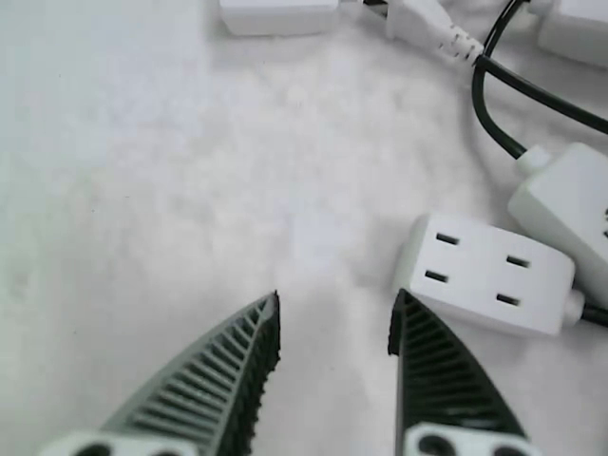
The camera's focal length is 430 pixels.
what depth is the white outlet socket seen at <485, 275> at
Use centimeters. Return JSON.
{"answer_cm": 12.9}

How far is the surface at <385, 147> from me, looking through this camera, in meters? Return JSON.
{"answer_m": 0.167}

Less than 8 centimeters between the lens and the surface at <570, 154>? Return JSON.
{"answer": false}

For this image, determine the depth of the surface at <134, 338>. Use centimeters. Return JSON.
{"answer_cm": 16.6}

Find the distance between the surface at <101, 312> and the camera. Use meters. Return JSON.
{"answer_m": 0.171}

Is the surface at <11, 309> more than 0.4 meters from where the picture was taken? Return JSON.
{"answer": false}

